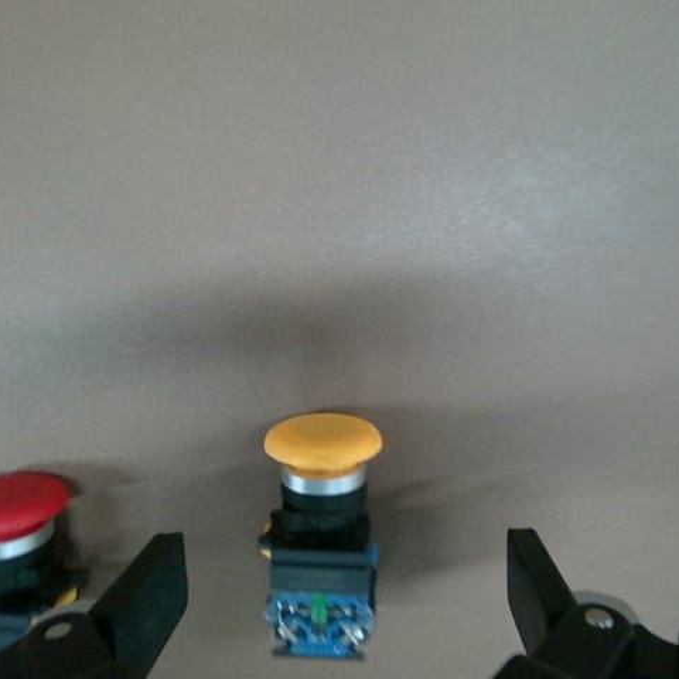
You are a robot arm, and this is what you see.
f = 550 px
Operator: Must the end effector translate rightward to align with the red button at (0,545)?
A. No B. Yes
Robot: A.
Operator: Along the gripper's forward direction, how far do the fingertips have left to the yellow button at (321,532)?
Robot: 2.2 centimetres
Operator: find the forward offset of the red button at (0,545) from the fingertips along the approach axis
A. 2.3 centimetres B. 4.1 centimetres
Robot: A.
